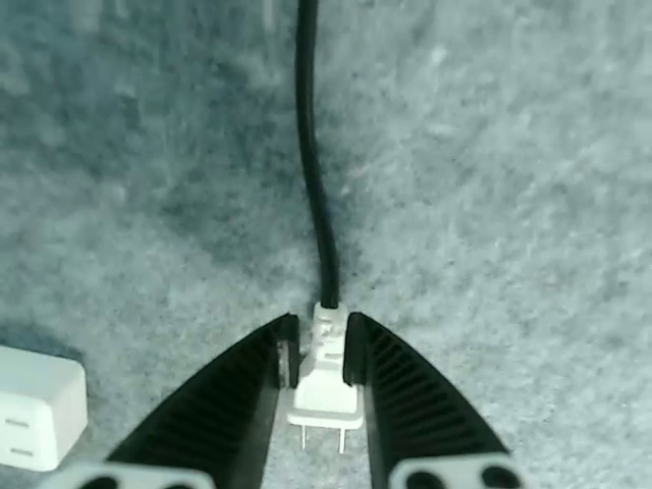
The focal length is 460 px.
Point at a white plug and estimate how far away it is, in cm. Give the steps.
Pixel: (324, 402)
Endpoints: (324, 427), (340, 306)
Size in the image = √((340 − 324)² + (427 − 306)²) = 122 px
True size ≈ 3.8 cm
Distance from the camera = focal length × true size ÷ size in the image = 460 × 3.8 ÷ 122 = 14.3 cm
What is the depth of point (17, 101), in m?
0.110
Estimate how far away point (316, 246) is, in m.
0.126
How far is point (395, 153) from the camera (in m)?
0.115
